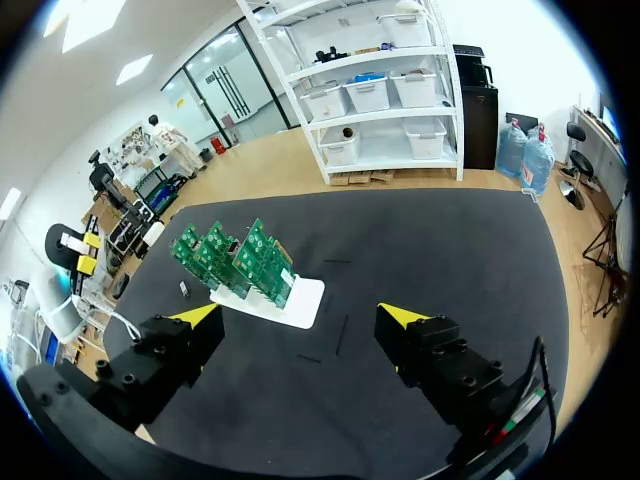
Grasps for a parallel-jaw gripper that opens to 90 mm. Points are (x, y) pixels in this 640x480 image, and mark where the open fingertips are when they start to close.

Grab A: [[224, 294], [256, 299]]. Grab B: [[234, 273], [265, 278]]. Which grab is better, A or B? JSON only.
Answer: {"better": "B", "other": "misses"}

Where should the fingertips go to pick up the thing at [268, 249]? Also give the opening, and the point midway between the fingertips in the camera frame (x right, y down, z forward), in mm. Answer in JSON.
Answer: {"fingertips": [[245, 282], [268, 232]], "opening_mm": 73, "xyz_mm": [-57, 27, 244]}

